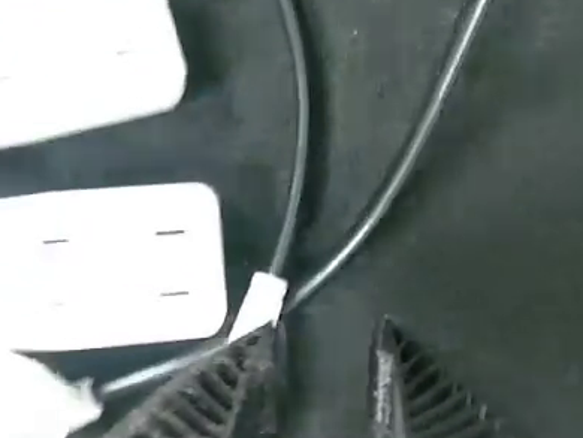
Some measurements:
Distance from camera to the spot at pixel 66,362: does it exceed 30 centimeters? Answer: No.
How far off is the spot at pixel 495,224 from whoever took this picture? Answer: 14.5 centimeters.
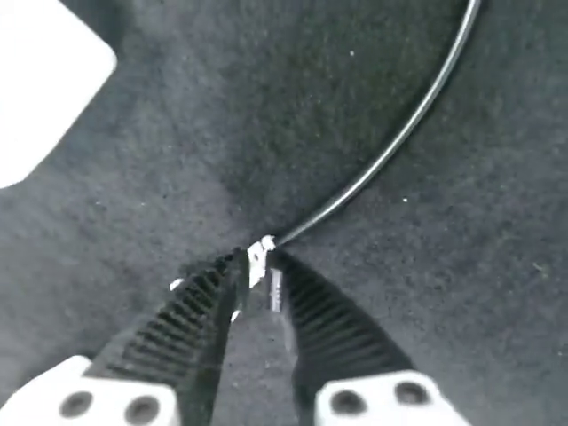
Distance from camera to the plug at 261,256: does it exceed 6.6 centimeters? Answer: Yes.
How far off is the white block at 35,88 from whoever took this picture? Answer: 10.7 centimeters.
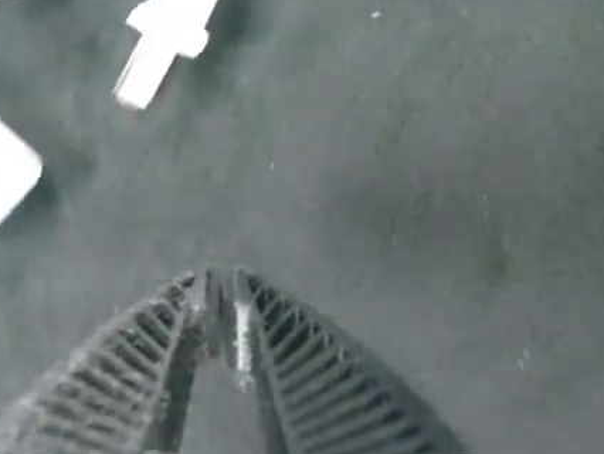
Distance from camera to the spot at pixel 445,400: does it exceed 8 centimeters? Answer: Yes.
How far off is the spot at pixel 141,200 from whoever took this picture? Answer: 15.9 centimeters.
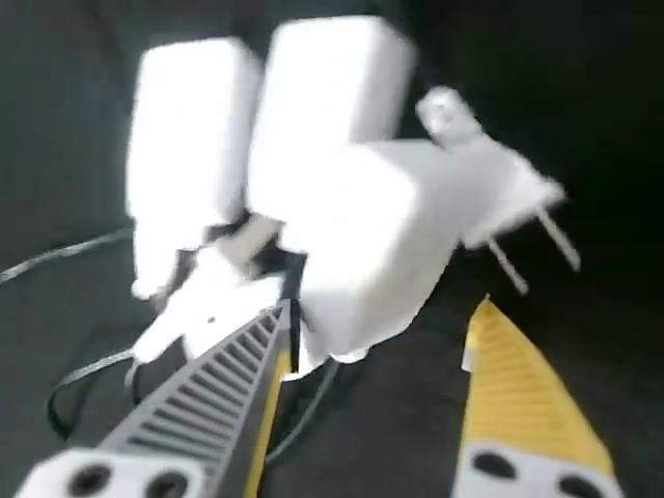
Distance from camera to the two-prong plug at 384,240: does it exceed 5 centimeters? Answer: Yes.
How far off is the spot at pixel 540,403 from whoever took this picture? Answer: 9.0 centimeters.
